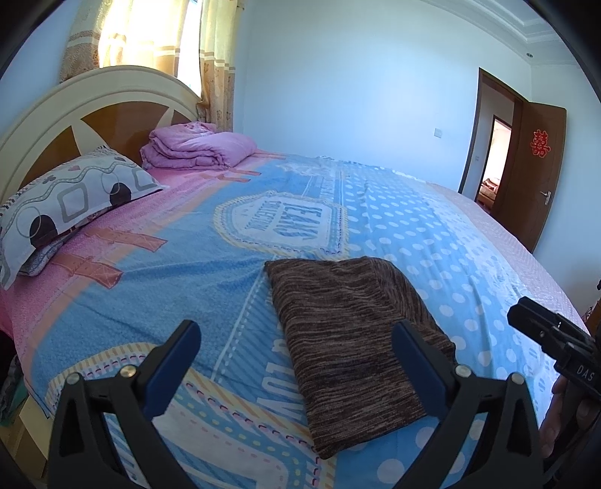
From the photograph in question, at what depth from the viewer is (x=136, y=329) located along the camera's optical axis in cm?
22.2

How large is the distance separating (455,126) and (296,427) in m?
2.768

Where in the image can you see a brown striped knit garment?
(338, 319)

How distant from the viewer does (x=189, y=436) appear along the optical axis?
0.144 m

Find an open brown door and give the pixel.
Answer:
(537, 169)

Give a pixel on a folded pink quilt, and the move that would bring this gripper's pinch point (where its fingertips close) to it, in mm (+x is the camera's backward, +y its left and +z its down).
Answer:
(195, 147), offset (-732, 430, -512)

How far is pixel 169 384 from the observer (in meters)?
0.068

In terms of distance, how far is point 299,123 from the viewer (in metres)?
2.052

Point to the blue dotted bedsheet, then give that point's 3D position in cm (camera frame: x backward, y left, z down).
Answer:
(432, 240), at (-53.6, -37.4, -4.1)

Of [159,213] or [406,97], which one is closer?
[159,213]

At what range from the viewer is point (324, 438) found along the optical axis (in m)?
0.145

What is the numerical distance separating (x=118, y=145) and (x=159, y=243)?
2.490 feet

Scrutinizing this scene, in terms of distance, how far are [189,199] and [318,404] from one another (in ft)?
1.936

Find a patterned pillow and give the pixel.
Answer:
[74,202]

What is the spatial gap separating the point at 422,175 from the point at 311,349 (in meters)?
2.480

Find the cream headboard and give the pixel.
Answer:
(93, 93)

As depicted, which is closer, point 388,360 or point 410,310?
point 388,360

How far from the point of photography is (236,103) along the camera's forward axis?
5.971 feet

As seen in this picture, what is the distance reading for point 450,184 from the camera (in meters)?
2.030

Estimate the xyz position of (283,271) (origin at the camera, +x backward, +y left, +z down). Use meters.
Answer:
(-0.311, 0.014, 0.021)

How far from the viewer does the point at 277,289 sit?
28.7 cm

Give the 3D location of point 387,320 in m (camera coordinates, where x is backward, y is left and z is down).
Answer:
(-0.266, -0.119, 0.081)

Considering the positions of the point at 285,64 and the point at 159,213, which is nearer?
the point at 159,213
